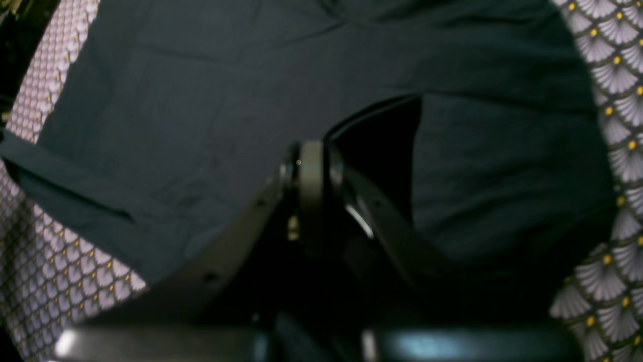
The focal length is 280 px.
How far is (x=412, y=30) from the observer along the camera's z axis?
25.0 centimetres

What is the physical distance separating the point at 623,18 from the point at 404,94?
0.528 ft

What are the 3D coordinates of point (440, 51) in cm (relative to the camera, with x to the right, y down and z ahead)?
(10.2, -11.2, 23.7)

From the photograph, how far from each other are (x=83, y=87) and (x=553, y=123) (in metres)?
0.58

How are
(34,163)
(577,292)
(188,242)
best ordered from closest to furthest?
1. (577,292)
2. (188,242)
3. (34,163)

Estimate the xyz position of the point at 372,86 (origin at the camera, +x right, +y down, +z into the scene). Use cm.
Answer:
(4.6, -8.7, 25.2)

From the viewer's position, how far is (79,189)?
35.7 centimetres

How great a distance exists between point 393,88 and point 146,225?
300mm

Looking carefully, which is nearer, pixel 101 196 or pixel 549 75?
pixel 549 75

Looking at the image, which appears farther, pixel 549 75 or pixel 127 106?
pixel 127 106

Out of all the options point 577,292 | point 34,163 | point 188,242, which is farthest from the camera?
point 34,163

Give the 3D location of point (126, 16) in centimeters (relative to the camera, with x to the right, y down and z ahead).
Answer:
(-29.7, -25.0, 41.3)

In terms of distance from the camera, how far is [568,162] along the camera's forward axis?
18.9 centimetres

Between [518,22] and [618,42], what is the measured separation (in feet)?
0.22

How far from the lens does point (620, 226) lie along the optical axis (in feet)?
0.57

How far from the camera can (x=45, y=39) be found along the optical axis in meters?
0.49

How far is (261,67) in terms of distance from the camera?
30.1cm

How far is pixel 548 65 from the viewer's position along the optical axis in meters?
0.21

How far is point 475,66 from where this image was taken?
22.4cm

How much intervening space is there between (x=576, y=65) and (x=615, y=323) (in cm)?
17.6

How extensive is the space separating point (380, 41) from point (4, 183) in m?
0.61

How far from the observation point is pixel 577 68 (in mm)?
199

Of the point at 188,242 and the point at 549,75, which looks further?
the point at 188,242
